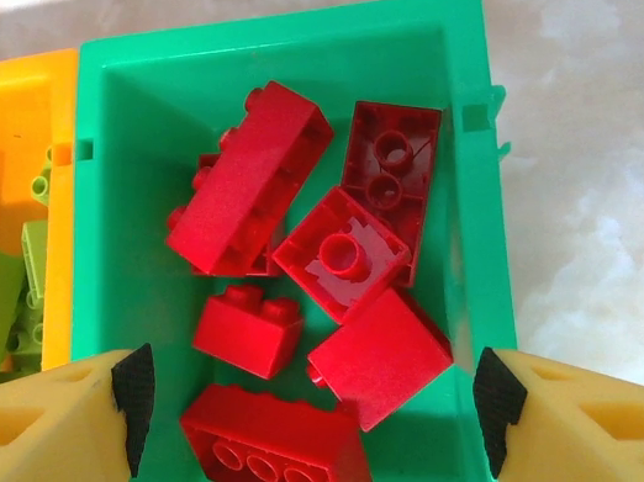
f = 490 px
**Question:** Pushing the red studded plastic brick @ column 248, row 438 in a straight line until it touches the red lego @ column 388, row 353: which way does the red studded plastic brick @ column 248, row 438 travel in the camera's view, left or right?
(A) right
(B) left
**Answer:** A

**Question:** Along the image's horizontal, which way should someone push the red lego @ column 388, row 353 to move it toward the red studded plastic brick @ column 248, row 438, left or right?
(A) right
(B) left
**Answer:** B

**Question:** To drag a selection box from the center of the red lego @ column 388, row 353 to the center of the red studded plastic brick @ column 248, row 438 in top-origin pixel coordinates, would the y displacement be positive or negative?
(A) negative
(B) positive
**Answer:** B

